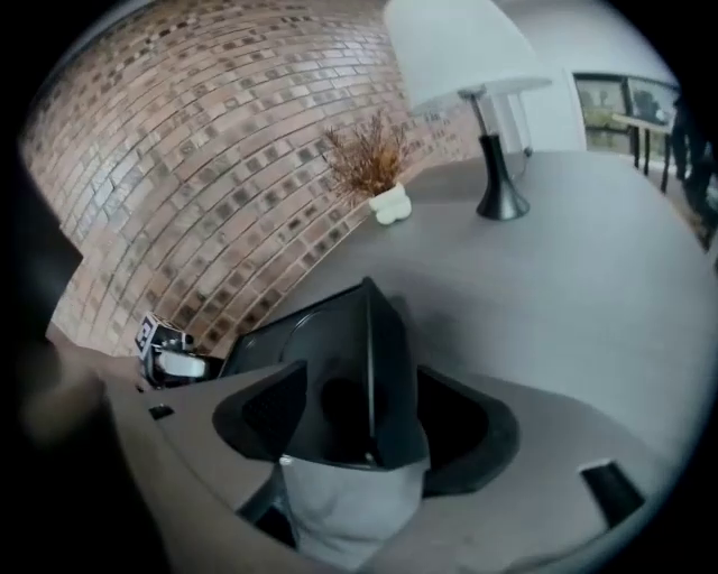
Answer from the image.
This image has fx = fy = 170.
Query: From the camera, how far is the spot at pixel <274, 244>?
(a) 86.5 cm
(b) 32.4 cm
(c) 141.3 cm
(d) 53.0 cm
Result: d
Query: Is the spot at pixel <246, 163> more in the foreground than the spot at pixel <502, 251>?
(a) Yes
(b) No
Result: b
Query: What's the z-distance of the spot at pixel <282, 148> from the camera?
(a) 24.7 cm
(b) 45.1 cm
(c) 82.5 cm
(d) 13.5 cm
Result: b
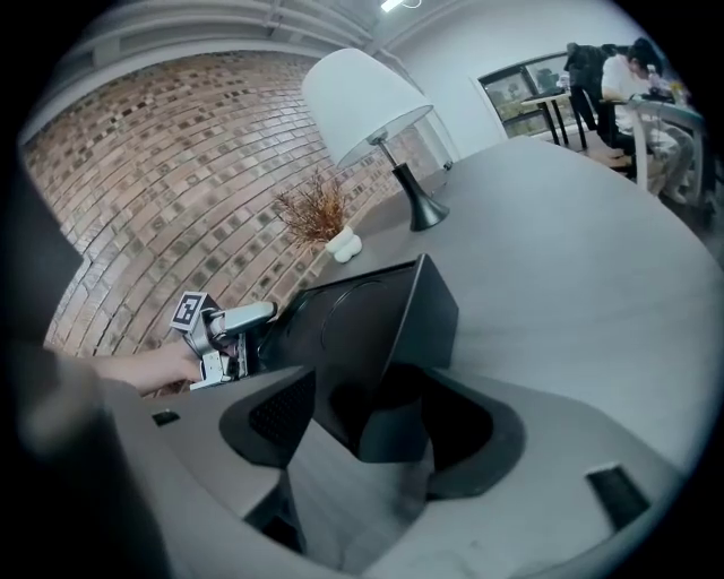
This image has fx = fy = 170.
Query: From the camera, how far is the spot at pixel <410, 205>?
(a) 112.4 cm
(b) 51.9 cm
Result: b
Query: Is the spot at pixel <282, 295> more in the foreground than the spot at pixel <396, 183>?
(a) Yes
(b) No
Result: a
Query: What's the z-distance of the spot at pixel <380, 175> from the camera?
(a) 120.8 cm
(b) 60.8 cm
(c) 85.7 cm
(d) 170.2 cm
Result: a
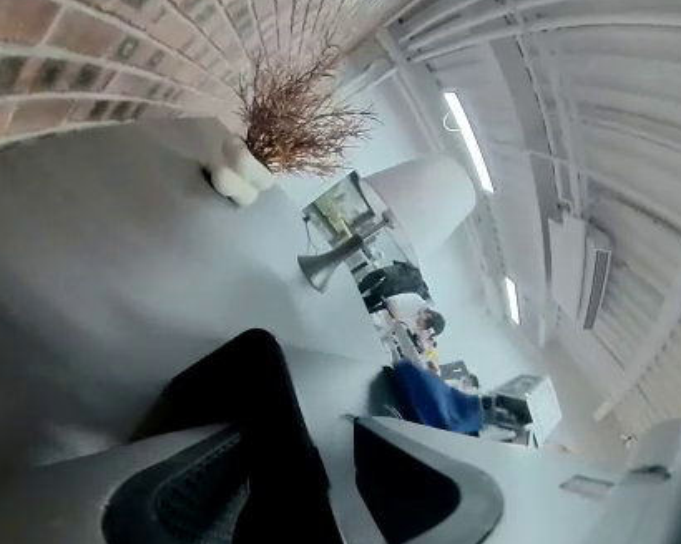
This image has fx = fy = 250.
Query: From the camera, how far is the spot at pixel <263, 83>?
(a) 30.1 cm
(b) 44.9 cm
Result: a
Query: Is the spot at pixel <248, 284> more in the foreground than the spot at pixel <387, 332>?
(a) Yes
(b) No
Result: a
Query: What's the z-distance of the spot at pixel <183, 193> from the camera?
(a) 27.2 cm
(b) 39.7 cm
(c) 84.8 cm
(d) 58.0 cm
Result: a
